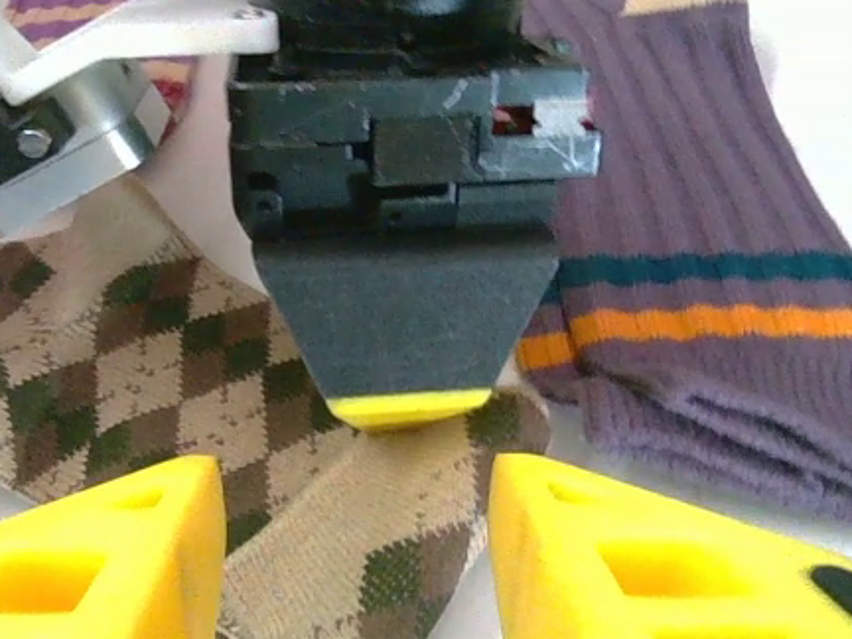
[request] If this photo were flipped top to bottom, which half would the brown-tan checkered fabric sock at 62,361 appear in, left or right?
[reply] Left.
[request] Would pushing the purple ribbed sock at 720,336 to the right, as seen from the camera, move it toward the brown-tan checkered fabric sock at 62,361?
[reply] No.
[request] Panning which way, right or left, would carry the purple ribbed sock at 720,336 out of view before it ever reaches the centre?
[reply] Left.
